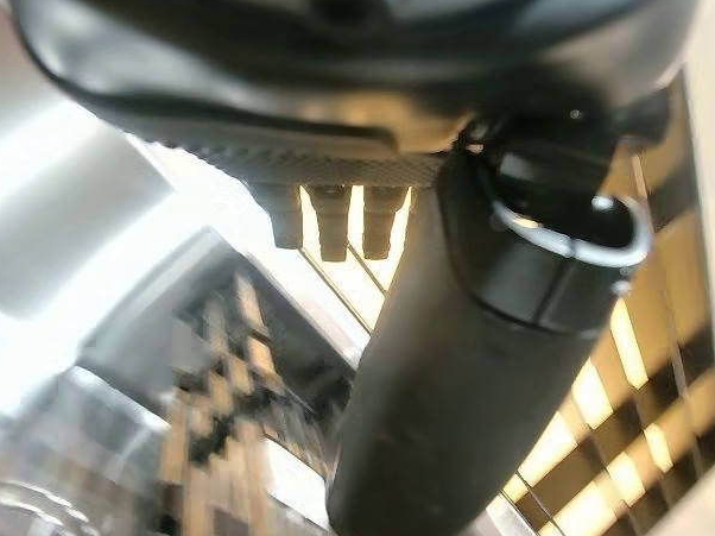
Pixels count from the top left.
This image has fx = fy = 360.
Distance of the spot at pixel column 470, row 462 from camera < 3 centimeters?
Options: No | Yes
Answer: No
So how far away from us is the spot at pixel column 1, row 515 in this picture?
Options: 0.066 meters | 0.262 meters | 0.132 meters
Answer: 0.262 meters
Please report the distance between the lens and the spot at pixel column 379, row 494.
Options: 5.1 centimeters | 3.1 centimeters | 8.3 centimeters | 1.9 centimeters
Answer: 8.3 centimeters
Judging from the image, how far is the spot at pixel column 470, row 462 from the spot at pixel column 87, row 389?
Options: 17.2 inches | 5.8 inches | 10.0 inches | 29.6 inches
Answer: 17.2 inches
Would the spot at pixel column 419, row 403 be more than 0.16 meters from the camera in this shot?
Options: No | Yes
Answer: No
